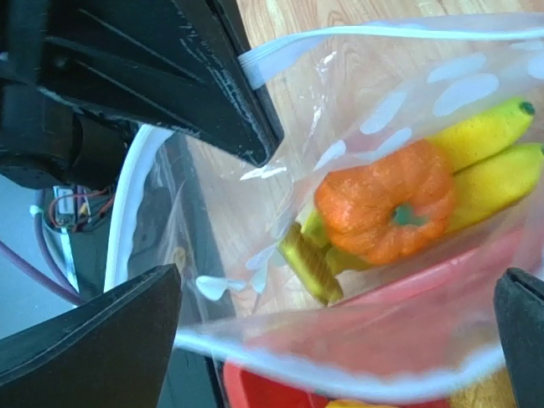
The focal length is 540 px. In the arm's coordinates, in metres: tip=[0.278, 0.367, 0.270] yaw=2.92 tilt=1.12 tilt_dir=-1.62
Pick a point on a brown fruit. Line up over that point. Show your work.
Brown fruit: at (482, 404)
Where the gripper would land: (462, 309)
Error right in the image: about 0.015 m
Error up in the image: about -0.058 m
Image right, in the arm's axes = (cos(yaw), sin(yaw)) = (cos(2.92), sin(2.92)) = (-0.976, 0.220)
Image up, in the arm's axes = (-sin(yaw), cos(yaw)) = (-0.220, -0.976)
Move = error right * image right + error up * image up = 0.015 * (-0.976, 0.220) + (-0.058) * (-0.220, -0.976) = (-0.002, 0.060) m
Target = tip + move = (0.278, 0.367) + (-0.002, 0.060) = (0.276, 0.427) m
Length of the move = sqrt((-0.002)^2 + 0.060^2) = 0.060 m
Lined up before moving (within 0.02 m)? 0.060 >= 0.02, so no
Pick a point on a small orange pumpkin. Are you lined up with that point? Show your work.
Small orange pumpkin: at (411, 203)
Where the gripper would land: (462, 309)
Error right in the image: about -0.008 m
Error up in the image: about 0.053 m
Image right, in the arm's axes = (cos(yaw), sin(yaw)) = (cos(2.92), sin(2.92)) = (-0.976, 0.220)
Image up, in the arm's axes = (-sin(yaw), cos(yaw)) = (-0.220, -0.976)
Move = error right * image right + error up * image up = -0.008 * (-0.976, 0.220) + 0.053 * (-0.220, -0.976) = (-0.004, -0.053) m
Target = tip + move = (0.278, 0.367) + (-0.004, -0.053) = (0.274, 0.314) m
Length of the move = sqrt((-0.004)^2 + (-0.053)^2) = 0.053 m
Lined up (within 0.02 m)? 0.053 >= 0.02, so no
